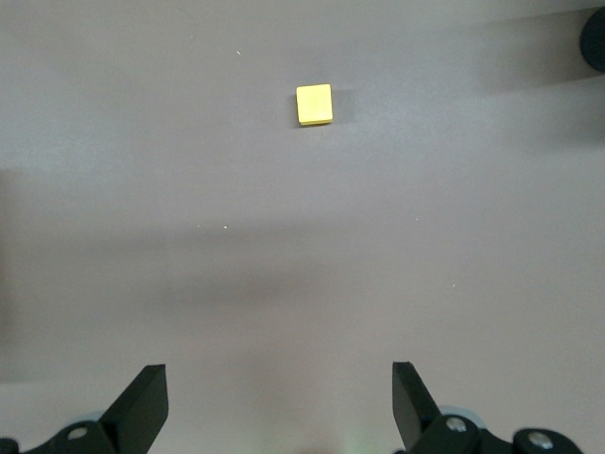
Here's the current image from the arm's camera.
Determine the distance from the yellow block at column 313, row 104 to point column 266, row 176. approx. 13.7 cm
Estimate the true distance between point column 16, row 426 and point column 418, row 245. approx. 81.7 cm
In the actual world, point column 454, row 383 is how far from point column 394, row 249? approx. 26.1 cm
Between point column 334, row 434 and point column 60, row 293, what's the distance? approx. 54.9 cm
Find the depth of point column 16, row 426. approx. 72.3 cm
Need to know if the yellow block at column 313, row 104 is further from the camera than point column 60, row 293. no
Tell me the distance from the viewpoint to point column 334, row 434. approx. 68.5 cm
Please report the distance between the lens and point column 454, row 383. approx. 65.5 cm
